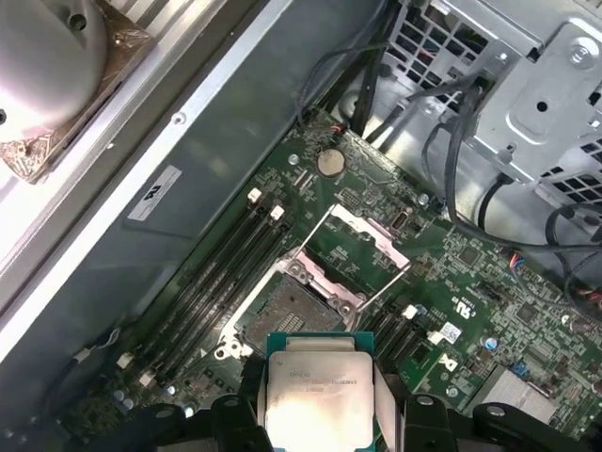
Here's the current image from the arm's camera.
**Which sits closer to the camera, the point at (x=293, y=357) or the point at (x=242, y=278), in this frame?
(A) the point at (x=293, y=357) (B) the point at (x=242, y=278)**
(A) the point at (x=293, y=357)

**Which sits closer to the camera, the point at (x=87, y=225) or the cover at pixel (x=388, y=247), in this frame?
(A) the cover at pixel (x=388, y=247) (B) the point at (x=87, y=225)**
(B) the point at (x=87, y=225)

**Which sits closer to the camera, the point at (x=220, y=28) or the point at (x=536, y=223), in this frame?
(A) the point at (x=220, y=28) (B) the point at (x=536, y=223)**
(A) the point at (x=220, y=28)

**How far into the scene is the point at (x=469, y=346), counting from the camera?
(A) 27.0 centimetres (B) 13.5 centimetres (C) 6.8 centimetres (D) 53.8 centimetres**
(A) 27.0 centimetres

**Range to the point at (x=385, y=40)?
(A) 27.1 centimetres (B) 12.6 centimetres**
(A) 27.1 centimetres

